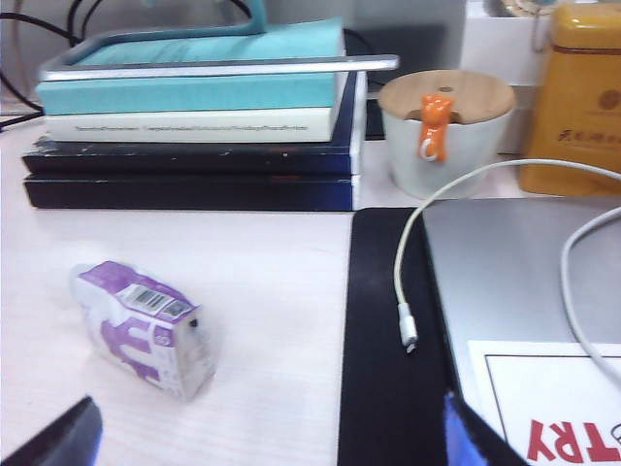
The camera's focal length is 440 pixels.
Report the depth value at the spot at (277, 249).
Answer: 33.2cm.
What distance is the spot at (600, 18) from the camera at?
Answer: 29.5cm.
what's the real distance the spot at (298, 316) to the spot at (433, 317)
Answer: 8.2cm.
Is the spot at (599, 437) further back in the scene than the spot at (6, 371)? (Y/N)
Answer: N.
